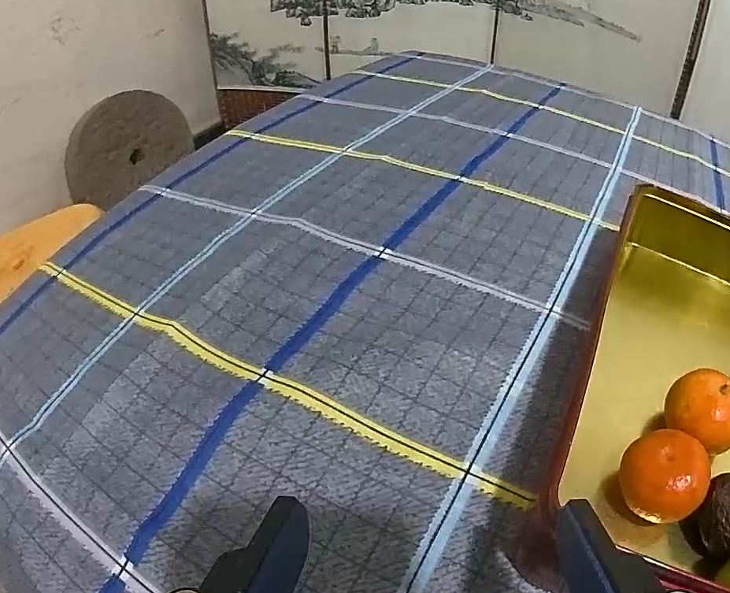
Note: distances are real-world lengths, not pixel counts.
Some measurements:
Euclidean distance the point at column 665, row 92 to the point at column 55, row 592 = 105.2cm.
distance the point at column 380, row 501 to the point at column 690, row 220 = 24.8cm.
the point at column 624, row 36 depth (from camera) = 76.0cm.
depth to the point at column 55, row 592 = 14.4cm.
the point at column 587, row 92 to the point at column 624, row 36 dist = 39.8cm.
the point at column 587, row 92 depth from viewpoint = 54.4cm.
